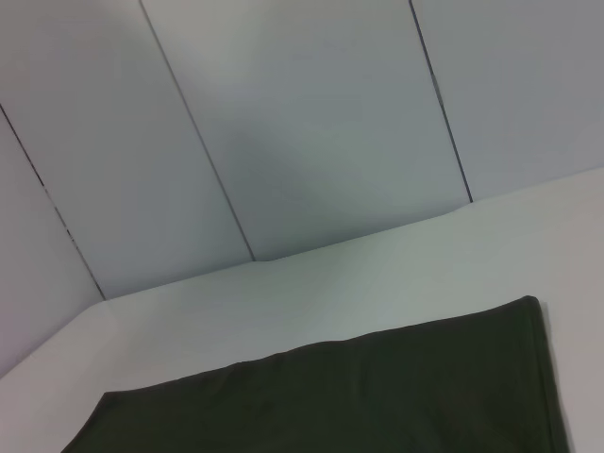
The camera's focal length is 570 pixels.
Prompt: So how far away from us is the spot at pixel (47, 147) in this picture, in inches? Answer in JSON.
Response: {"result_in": 42.1}

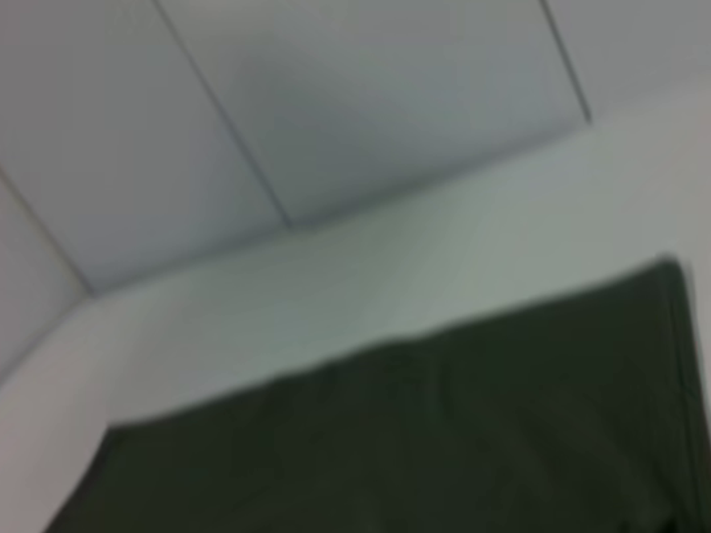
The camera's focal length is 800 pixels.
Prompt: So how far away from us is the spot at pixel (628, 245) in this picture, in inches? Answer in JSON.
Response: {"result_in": 23.4}

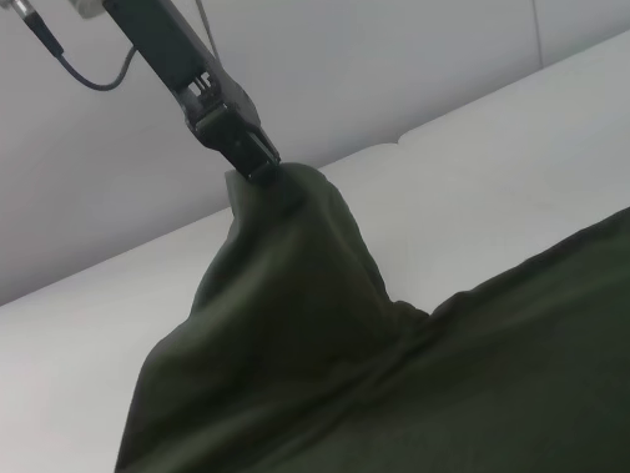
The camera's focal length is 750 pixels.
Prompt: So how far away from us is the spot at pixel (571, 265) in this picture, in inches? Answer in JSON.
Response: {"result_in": 21.1}

